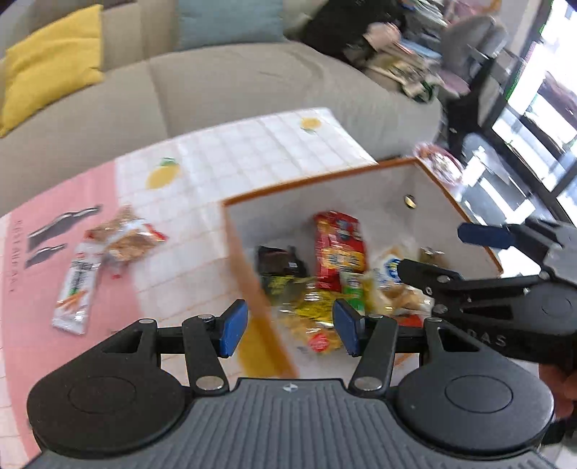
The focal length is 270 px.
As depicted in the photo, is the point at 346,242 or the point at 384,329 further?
the point at 346,242

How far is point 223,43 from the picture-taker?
0.798m

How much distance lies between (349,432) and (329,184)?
0.297m

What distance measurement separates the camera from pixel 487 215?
1508 millimetres

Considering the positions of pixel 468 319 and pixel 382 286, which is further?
pixel 382 286

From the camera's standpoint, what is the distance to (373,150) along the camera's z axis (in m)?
0.846

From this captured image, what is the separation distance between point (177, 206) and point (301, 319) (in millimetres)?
256

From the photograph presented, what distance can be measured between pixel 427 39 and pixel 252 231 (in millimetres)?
1310

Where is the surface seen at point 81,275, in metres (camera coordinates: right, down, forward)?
(-0.295, 0.048, 0.294)

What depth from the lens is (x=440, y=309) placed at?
0.136m

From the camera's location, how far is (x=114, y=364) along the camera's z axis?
0.059 metres

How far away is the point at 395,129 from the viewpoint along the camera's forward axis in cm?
82.8

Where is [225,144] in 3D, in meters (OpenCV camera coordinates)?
(-0.123, -0.186, 0.486)

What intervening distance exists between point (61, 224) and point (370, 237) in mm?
524

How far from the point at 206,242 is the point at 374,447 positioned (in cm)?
35.3

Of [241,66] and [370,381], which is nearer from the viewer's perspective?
[370,381]

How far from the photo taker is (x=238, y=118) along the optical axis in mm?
550

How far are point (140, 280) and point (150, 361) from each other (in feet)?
0.989

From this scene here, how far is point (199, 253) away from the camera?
35.4 centimetres

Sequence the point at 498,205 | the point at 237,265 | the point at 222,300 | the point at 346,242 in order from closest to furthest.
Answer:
1. the point at 237,265
2. the point at 222,300
3. the point at 346,242
4. the point at 498,205

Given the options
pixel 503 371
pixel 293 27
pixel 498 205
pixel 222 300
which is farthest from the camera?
pixel 498 205

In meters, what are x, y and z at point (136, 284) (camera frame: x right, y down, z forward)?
(-0.205, 0.058, 0.315)

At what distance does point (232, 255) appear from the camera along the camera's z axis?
0.963ft
